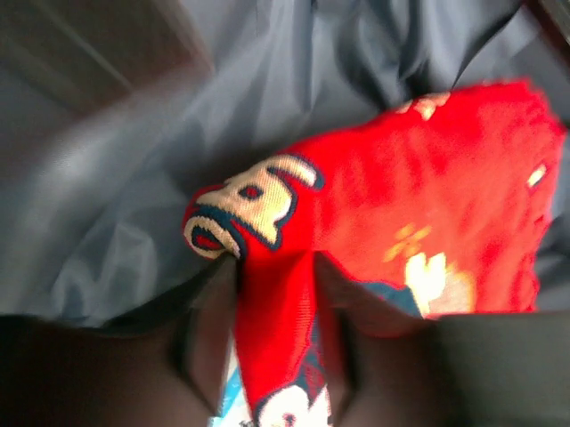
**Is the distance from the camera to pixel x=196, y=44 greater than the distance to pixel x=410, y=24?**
Nope.

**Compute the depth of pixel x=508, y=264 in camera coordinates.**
Approx. 27.1 cm.

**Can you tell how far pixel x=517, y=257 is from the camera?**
Approx. 27.4 cm.

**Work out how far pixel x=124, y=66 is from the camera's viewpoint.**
Approx. 15.6 cm.

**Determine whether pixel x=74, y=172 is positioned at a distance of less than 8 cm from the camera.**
Nope.

